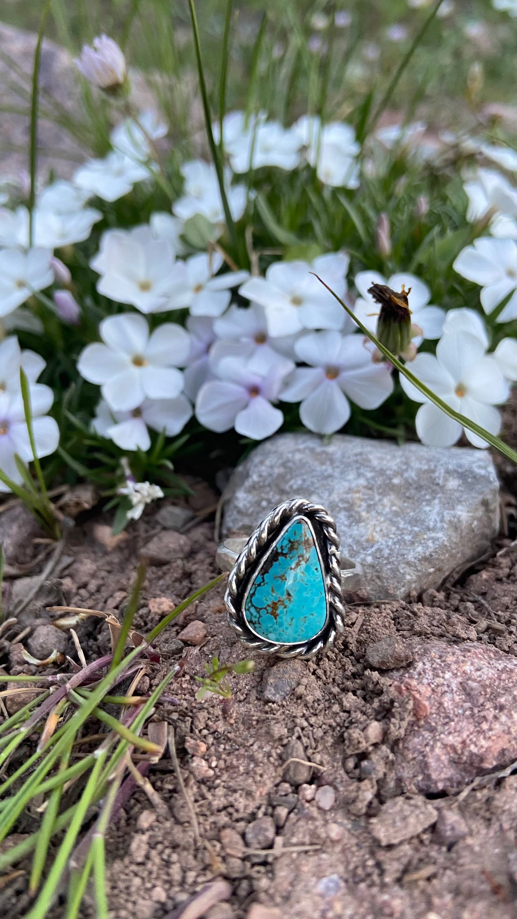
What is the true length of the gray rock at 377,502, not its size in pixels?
roughly 4.5 cm

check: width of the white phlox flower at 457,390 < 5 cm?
yes

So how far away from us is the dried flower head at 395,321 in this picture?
roughly 14.9 cm

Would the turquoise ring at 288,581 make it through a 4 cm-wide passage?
yes

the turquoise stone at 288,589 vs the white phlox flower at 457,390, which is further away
the white phlox flower

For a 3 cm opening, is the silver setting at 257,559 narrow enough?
yes

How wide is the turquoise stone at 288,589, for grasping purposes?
roughly 1.1 cm

